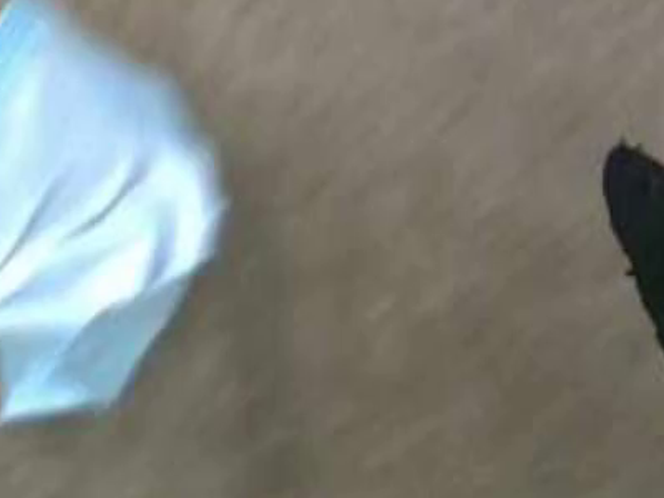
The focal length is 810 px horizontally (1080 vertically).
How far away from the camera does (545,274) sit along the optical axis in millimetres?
246

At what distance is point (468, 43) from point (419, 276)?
0.199 feet

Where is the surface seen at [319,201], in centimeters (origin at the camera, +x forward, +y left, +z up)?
(25.5, 0.5, 1.1)

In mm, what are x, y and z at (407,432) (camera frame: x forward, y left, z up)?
(238, -20, -39)

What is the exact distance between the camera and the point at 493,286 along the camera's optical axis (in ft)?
0.807

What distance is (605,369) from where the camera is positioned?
0.784 ft

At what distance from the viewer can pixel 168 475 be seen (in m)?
0.239

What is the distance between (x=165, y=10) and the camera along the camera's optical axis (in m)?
0.275

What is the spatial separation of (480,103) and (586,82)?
0.105 ft

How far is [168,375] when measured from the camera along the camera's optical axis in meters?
0.246

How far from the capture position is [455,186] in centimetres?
25.4

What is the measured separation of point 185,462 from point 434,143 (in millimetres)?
107

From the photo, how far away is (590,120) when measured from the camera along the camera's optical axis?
0.837ft

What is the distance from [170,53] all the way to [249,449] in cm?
10.5

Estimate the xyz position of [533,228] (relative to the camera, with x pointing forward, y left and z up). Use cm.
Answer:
(24.9, -5.8, 0.5)

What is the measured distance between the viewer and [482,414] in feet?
0.782
